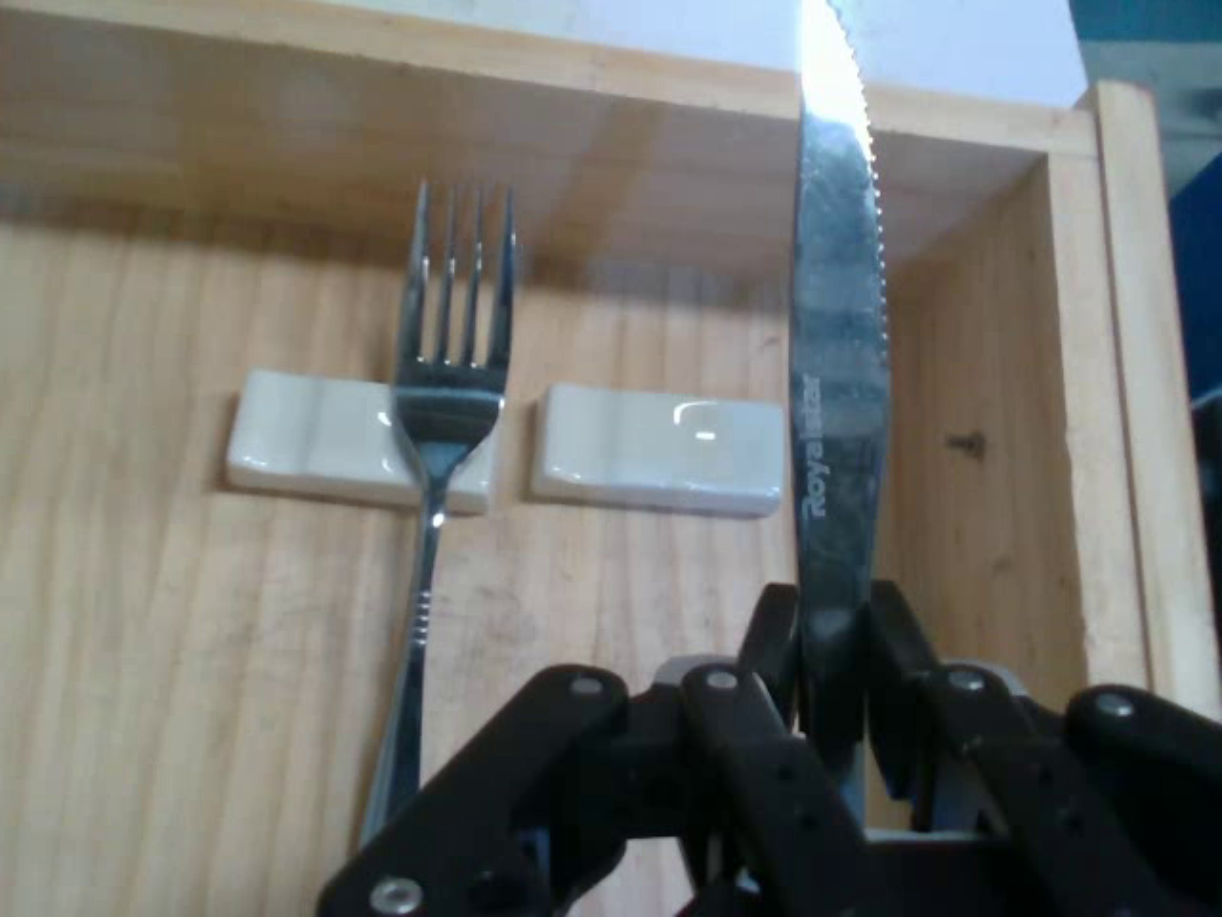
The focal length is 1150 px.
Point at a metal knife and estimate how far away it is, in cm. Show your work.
Position in the image: (837, 310)
Edges: (789, 398), (888, 398)
Size in the image = 888 - 789 = 99 px
Actual size ≈ 1.5 cm
Depth = focal length * actual size / size in the image = 1150 * 1.5 / 99 = 17.4 cm
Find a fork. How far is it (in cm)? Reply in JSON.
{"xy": [447, 400], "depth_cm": 33.0}
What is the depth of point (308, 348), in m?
0.356
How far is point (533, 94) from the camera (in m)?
0.314
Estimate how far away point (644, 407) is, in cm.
35.1
